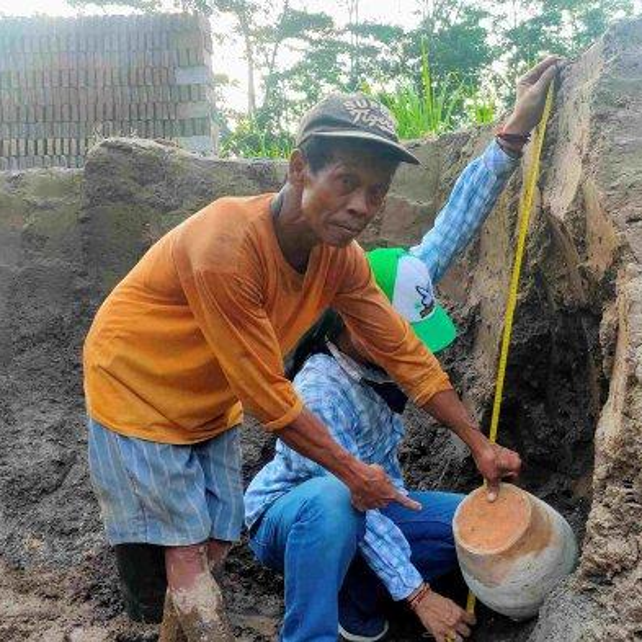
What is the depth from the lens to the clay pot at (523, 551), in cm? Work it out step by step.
Edges: (514, 485), (514, 619)
Actual size across the view ~ 31.4 cm
Size in the image = 619 - 485 = 134 px
Focal length ~ 970 px
Distance from the camera = focal length * actual size / size in the image = 970 * 31.4 / 134 = 227.3 cm
